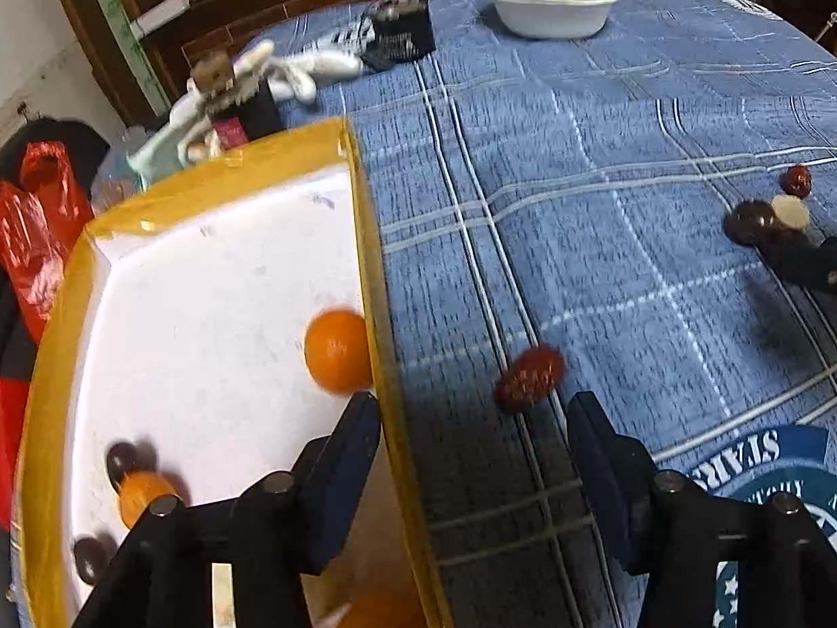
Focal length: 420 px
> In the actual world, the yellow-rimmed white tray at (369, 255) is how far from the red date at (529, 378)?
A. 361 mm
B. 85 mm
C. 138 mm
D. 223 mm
B
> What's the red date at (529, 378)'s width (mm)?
19 mm
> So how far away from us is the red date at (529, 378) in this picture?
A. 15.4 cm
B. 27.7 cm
A
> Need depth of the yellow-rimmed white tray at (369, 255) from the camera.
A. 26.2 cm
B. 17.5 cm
B
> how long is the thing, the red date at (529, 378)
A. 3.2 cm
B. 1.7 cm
A
